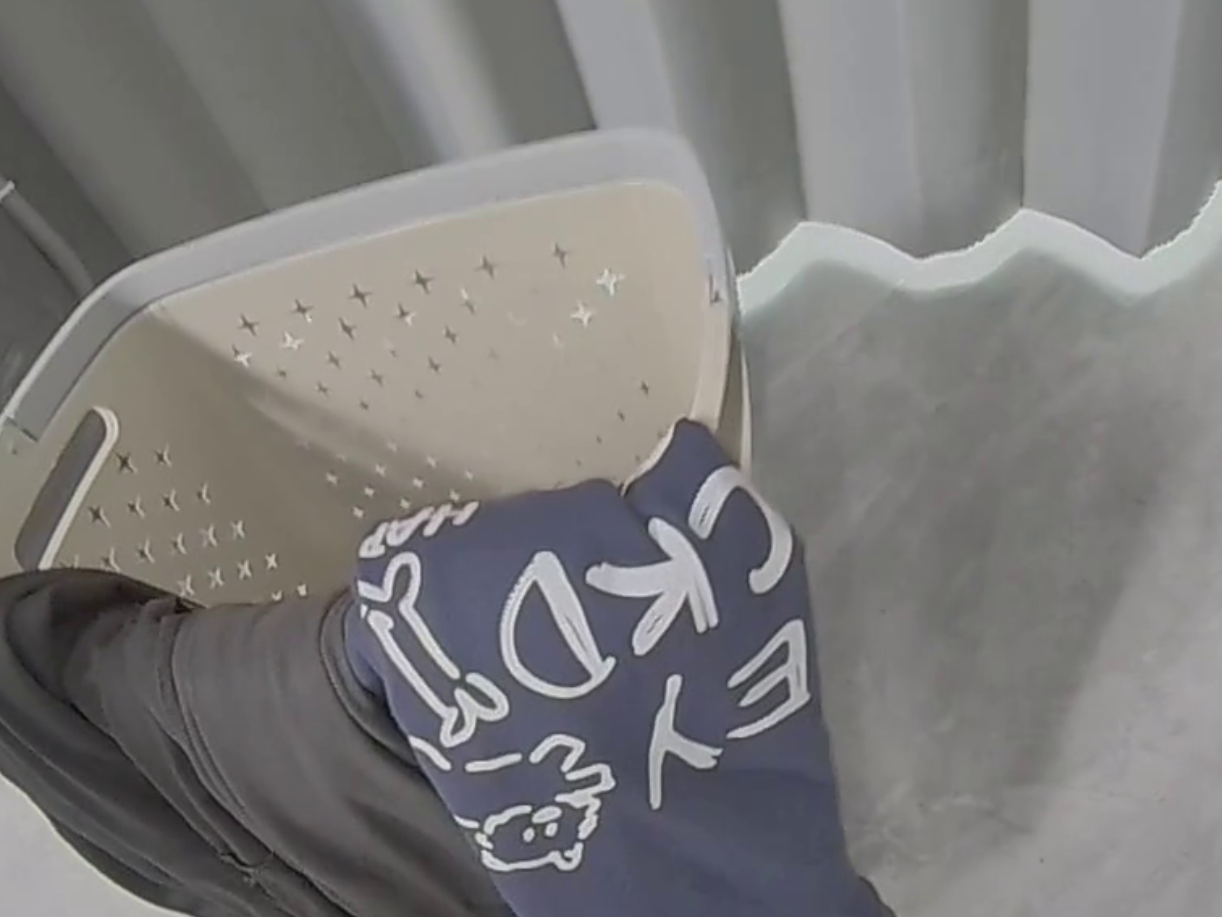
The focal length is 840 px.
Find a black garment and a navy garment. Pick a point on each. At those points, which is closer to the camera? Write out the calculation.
Black garment: pixel (209, 752), depth ≈ 27.7 cm
Navy garment: pixel (597, 665), depth ≈ 21.0 cm
Depths: 21.0 < 27.7
Closer to the camera: navy garment
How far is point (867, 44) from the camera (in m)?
0.606
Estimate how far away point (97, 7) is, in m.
0.674
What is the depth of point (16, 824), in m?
0.695
